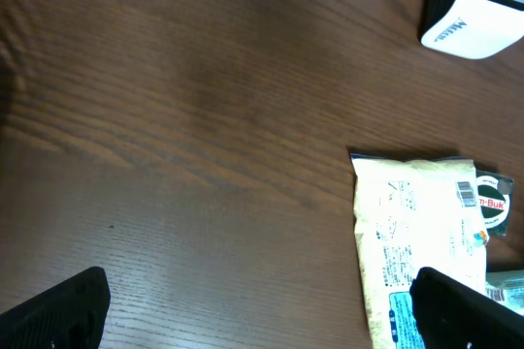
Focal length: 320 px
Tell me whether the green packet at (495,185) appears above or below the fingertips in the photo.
above
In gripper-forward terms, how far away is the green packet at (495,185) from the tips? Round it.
22 centimetres
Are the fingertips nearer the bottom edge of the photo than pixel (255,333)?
no
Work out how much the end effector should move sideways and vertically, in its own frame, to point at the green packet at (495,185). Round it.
25 centimetres to the right, then 8 centimetres down
